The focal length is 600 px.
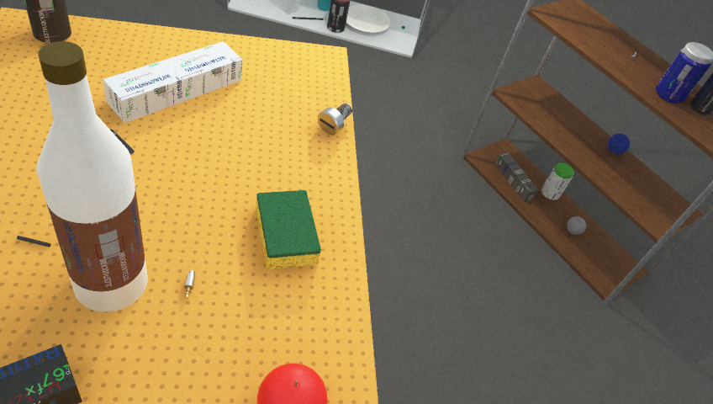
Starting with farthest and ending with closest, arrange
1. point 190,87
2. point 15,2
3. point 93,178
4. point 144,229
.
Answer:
point 15,2 → point 190,87 → point 144,229 → point 93,178

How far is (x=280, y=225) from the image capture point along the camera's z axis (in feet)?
2.35

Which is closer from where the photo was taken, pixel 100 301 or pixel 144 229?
pixel 100 301

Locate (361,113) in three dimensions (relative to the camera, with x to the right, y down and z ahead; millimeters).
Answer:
(19, -309, 2101)

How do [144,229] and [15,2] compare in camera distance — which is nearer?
[144,229]

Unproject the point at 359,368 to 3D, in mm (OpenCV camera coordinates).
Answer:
(3, 179, 648)

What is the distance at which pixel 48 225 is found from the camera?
695mm

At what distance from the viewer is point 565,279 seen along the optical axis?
1.77m

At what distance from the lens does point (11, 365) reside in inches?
21.53

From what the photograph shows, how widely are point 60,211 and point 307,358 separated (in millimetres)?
286

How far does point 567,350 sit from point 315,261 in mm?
1131

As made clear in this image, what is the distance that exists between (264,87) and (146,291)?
1.284ft

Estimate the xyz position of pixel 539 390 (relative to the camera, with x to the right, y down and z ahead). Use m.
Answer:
(0.460, 0.473, 1.517)

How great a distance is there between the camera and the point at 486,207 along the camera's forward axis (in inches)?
75.10

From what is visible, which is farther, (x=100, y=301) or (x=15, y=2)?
(x=15, y=2)

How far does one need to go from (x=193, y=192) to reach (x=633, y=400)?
1.31 metres

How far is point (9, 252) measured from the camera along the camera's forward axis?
0.66 meters

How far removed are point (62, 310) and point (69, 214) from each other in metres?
0.16

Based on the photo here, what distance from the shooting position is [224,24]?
2.30 metres

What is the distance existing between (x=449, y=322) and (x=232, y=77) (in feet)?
3.16

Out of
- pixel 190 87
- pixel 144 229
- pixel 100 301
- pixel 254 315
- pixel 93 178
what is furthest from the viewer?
pixel 190 87

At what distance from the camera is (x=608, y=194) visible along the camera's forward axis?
63.50 inches

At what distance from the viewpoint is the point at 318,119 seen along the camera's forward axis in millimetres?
875
